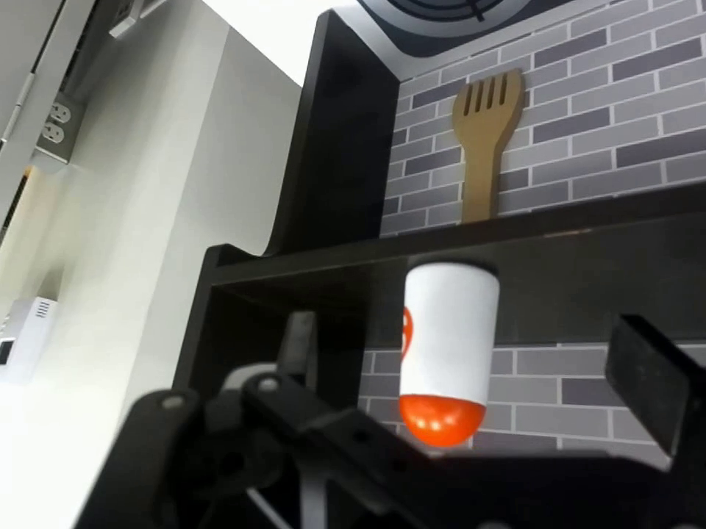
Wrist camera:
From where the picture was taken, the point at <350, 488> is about 85 mm away.
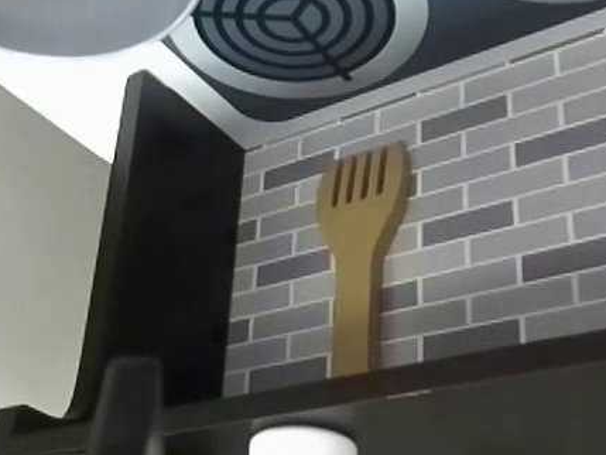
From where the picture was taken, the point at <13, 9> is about 419 mm away.
